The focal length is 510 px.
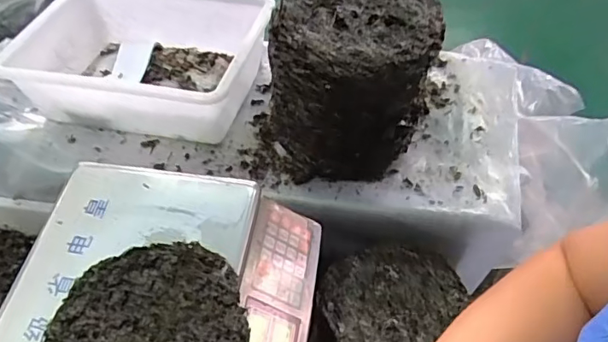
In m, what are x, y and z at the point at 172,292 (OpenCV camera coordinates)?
(-0.134, 0.125, 0.516)

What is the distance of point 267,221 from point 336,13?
27.0 centimetres

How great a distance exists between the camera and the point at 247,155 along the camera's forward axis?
0.78 m

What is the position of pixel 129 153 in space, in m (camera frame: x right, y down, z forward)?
(-0.267, -0.025, 0.794)

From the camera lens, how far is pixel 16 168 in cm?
81.0

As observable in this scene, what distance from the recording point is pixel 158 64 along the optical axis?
0.93 meters

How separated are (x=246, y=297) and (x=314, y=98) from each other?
247mm

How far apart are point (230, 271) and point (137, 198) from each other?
6.13 inches

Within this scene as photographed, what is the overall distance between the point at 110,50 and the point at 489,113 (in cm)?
69.1

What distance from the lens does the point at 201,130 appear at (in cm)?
75.9

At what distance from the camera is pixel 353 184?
73.9 cm

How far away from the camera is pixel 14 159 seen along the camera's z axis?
2.657 feet

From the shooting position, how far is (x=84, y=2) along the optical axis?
3.092 ft

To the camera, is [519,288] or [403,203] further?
[403,203]

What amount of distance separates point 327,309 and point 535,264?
328 millimetres

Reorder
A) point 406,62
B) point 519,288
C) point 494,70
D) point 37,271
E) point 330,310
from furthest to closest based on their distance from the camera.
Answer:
point 494,70 > point 330,310 > point 406,62 > point 37,271 > point 519,288

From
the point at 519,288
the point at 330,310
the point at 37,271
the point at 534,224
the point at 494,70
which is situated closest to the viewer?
the point at 519,288

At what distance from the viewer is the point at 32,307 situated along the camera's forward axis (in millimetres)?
519

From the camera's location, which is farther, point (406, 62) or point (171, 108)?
point (171, 108)

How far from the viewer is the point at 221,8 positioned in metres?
0.89

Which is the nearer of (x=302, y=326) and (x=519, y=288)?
(x=519, y=288)

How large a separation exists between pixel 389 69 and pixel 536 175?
90.1 centimetres

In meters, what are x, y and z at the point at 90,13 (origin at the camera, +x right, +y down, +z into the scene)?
(-0.385, -0.282, 0.957)
